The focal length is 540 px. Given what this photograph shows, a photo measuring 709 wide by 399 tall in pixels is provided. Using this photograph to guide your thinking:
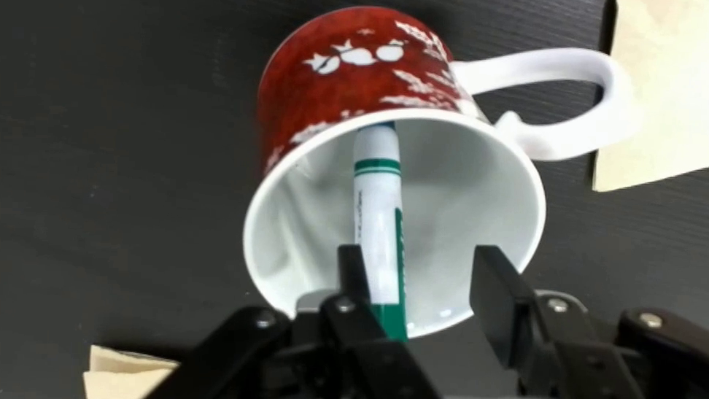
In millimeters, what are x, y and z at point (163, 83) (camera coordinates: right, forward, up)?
(-83, 228, 50)

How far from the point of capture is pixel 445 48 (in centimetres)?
23.1

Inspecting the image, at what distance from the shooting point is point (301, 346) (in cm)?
11.7

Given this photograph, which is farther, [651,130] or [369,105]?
[651,130]

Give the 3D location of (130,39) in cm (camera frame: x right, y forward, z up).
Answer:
(-9.1, 21.6, 6.5)

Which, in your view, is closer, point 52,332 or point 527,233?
point 527,233

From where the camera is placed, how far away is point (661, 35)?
24.4 centimetres

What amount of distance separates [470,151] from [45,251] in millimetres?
221

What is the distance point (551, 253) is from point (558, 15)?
0.456 ft

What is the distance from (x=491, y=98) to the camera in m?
0.252

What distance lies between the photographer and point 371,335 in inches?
4.45

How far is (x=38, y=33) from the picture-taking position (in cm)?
20.9

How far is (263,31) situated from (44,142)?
113 millimetres

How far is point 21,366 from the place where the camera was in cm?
32.2

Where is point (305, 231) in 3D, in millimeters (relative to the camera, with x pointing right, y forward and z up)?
(-20, 216, -13)

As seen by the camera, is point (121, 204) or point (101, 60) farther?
point (121, 204)

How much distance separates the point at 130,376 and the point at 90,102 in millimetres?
190

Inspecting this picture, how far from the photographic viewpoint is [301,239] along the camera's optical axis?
20.9 centimetres

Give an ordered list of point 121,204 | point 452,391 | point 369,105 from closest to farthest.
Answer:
point 369,105, point 121,204, point 452,391

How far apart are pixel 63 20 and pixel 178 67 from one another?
4.6 centimetres

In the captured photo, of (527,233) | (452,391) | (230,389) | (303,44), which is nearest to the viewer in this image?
(230,389)

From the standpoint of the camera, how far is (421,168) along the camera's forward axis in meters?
0.245

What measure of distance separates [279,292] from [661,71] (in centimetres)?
20.1
